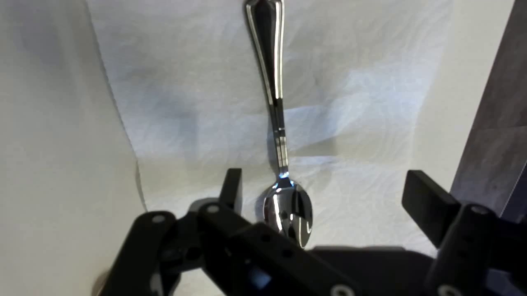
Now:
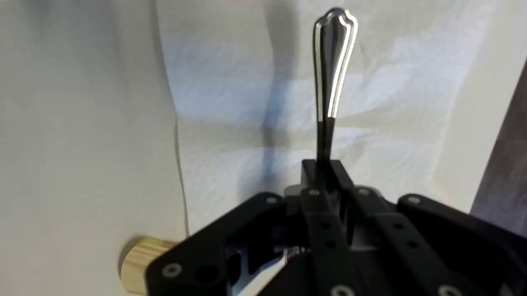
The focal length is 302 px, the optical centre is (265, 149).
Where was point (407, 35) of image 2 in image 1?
[362, 66]
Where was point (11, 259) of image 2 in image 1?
out of view
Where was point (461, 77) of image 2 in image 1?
[419, 100]
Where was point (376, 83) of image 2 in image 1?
[336, 112]
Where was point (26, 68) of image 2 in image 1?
out of view
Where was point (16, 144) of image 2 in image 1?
out of view
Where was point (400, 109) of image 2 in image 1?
[363, 135]
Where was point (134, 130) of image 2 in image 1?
[96, 178]
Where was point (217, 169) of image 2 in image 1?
[186, 207]
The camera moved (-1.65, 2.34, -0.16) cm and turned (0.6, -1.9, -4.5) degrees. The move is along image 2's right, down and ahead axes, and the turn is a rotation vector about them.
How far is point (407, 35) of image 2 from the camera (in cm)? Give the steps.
In image 1: (362, 66)
Lens distortion: small
Corrected for the turn = (362, 66) rotated by (-0.6, 1.9, 4.5) degrees = (379, 77)
Parallax in y = 77 − 35 = 42 px
Pixels from centre = 77 − 149 = -72 px
Depth = (focal length × move down − pixels from centre × move ahead) ÷ parallax = (302 × 2.34 − (-72) × (-0.16)) ÷ 42 = (706.68 − 11.52) ÷ 42 = 695.16 ÷ 42 = 16.6 cm
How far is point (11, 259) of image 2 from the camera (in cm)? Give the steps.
In image 1: out of view, so can't triangulate
Depth ≈ 23.5 cm
